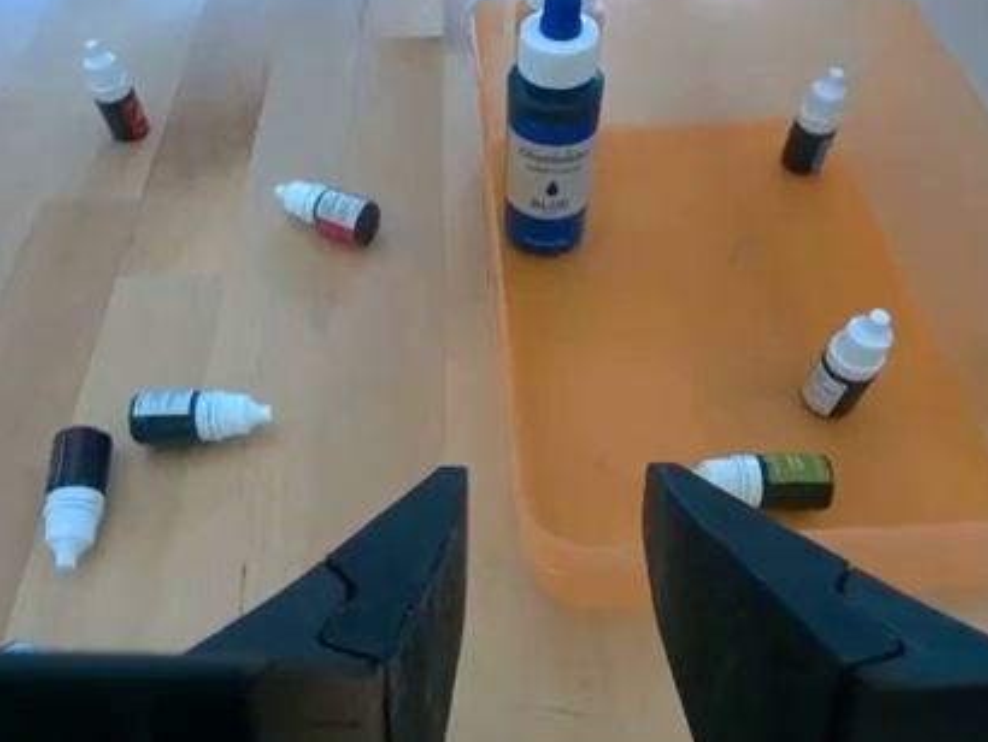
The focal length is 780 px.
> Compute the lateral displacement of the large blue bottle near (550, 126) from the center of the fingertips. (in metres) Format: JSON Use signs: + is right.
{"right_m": 0.019}
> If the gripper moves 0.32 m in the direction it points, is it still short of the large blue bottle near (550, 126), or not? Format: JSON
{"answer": false}
